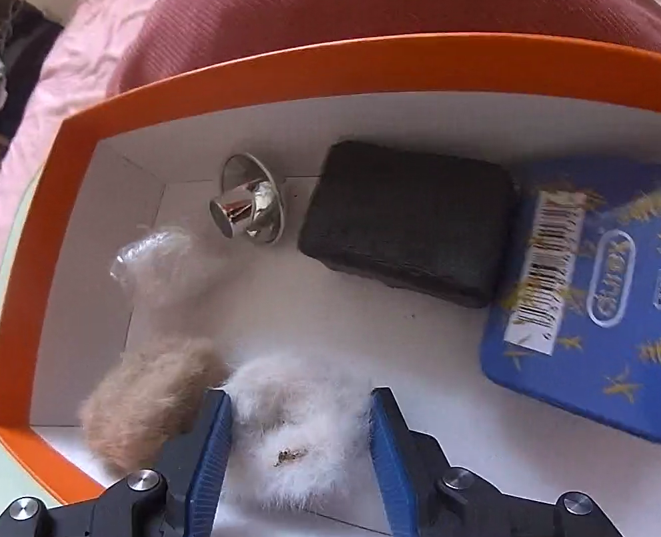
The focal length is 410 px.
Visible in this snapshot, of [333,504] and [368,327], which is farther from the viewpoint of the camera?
[368,327]

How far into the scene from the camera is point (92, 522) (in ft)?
0.181

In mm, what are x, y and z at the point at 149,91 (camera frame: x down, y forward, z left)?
(-56, 112, 55)

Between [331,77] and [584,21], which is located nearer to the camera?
[331,77]

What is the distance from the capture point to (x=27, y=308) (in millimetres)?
123

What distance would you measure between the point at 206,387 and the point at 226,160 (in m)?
0.081

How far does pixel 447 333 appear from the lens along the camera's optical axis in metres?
0.119

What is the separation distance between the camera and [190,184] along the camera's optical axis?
170mm

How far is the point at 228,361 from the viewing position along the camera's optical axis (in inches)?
5.57

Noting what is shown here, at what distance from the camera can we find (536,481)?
3.81 inches

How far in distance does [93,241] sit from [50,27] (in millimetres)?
1605

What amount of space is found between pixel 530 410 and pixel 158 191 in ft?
0.557

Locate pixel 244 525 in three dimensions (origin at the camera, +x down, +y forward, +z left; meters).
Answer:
(0.072, 0.098, 0.023)

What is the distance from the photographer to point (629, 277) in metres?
0.074

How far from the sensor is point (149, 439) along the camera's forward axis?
4.07 inches

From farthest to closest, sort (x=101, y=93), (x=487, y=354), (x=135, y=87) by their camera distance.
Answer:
1. (x=101, y=93)
2. (x=135, y=87)
3. (x=487, y=354)

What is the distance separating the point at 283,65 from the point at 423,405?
0.336 feet

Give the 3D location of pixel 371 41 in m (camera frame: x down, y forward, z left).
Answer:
(-0.051, 0.082, -0.010)

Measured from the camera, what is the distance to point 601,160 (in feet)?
0.288

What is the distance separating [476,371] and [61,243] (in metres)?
0.154

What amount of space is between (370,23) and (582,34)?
8.5 centimetres

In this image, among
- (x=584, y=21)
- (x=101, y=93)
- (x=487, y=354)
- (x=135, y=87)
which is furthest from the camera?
(x=101, y=93)

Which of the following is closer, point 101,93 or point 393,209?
point 393,209
